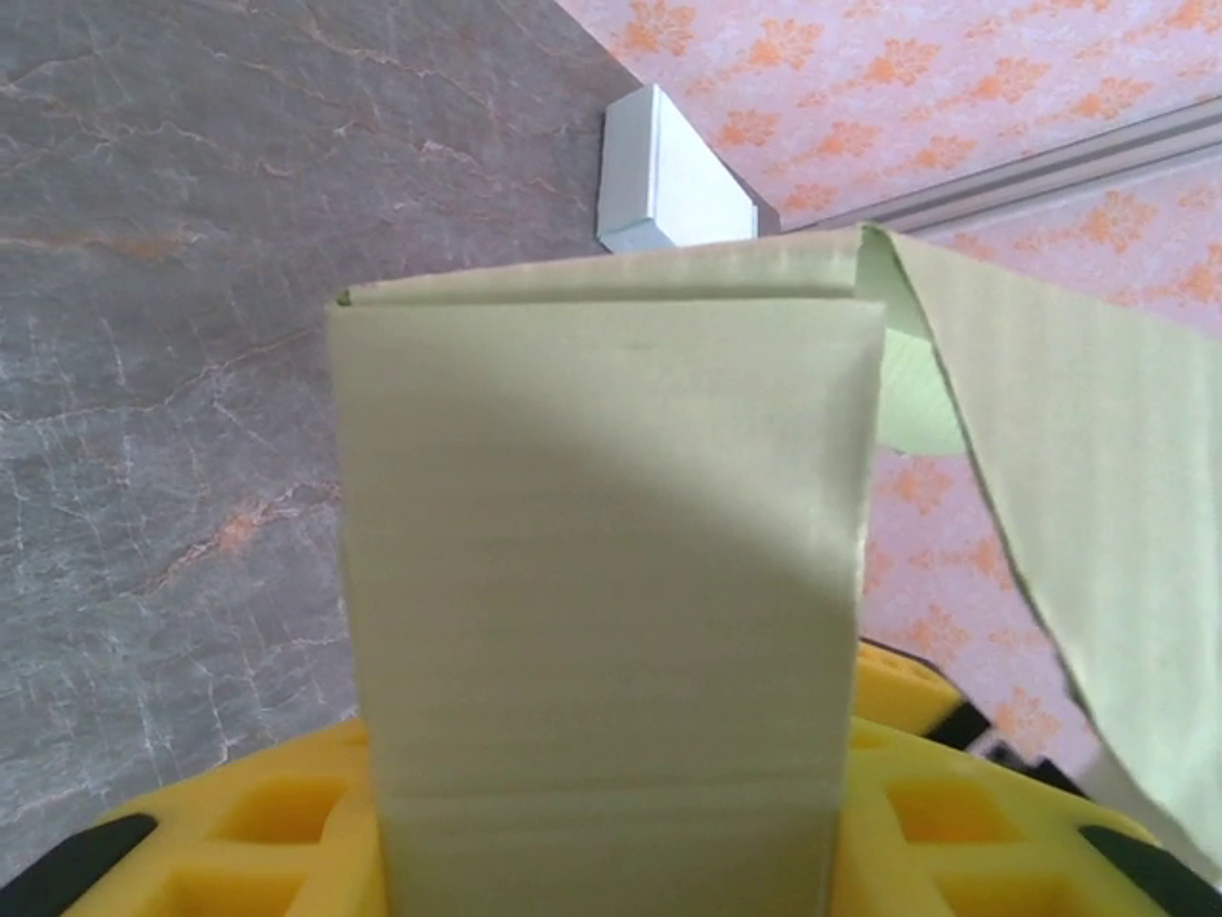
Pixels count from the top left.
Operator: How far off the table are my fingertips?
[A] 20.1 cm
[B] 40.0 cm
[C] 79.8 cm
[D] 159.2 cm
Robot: A
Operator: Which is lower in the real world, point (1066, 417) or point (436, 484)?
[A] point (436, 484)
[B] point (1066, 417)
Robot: A
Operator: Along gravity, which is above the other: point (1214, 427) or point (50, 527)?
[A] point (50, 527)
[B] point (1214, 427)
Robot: B
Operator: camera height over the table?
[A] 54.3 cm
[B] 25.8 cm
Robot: B
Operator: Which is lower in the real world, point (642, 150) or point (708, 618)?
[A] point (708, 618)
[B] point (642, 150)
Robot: B
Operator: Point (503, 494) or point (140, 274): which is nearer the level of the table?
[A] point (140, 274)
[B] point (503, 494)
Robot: A
